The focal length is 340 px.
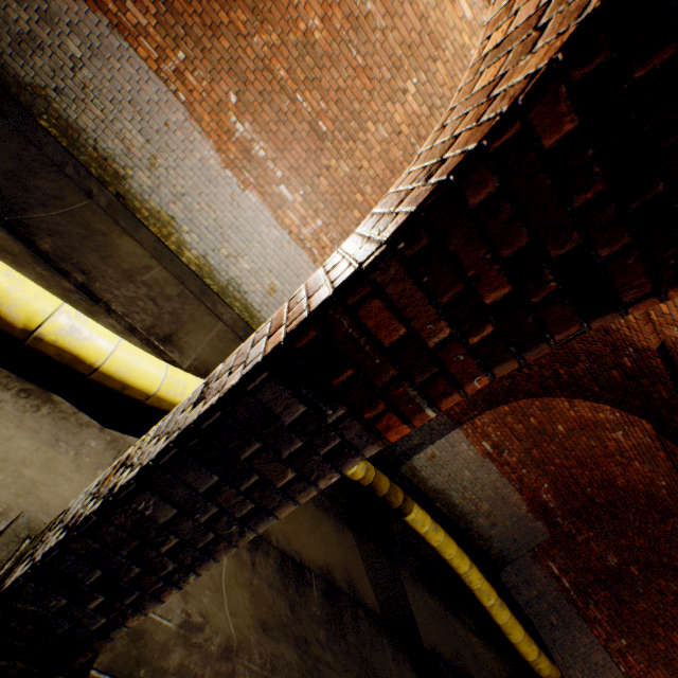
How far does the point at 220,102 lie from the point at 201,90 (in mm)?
280

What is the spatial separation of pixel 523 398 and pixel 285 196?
5956mm

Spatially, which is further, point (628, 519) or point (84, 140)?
point (628, 519)

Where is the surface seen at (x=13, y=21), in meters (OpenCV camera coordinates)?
(-4.16, -4.05, 4.32)

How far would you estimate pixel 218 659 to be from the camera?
6.91 ft

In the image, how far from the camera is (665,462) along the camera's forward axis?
20.1 ft

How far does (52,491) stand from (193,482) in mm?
1905

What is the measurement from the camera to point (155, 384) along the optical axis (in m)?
3.11

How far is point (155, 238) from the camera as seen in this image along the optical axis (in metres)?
5.29

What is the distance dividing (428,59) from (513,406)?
6.17m

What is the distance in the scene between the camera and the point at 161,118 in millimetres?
4836

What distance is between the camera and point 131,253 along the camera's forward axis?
5059 mm

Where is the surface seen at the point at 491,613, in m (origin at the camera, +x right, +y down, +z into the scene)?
(3.23, 5.85, 7.21)

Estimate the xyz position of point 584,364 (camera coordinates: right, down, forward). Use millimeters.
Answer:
(4089, 433, 5652)

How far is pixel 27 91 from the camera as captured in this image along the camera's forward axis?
4.58 metres

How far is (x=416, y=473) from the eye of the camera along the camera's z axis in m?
7.64

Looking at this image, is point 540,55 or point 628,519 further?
point 628,519

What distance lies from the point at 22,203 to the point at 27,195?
22 cm

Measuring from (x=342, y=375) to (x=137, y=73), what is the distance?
19.4 feet

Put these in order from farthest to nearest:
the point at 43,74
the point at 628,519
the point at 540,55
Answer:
1. the point at 628,519
2. the point at 43,74
3. the point at 540,55

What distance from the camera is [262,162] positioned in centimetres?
514

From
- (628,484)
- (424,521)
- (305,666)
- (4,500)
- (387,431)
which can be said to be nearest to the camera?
(387,431)

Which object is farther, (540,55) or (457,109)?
(457,109)
